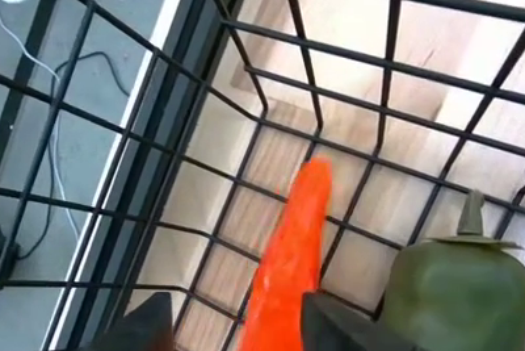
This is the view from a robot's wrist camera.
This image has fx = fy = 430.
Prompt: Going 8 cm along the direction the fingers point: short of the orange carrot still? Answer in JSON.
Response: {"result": false}

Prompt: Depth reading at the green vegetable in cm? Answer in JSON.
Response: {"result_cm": 12.6}

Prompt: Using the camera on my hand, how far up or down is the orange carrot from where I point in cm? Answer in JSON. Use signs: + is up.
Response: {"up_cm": -2.0}

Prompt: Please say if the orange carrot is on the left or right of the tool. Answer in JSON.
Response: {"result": "right"}

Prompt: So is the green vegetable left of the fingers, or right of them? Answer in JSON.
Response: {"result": "right"}

